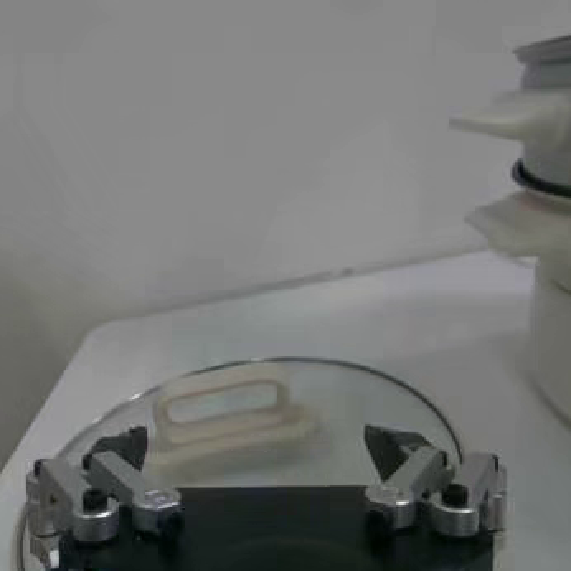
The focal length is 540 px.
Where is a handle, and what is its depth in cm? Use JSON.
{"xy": [530, 230], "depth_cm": 27.7}
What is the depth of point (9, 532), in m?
0.343
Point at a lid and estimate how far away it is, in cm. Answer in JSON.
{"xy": [254, 423], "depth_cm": 33.4}
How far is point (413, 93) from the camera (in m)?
0.590
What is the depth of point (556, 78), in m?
0.261
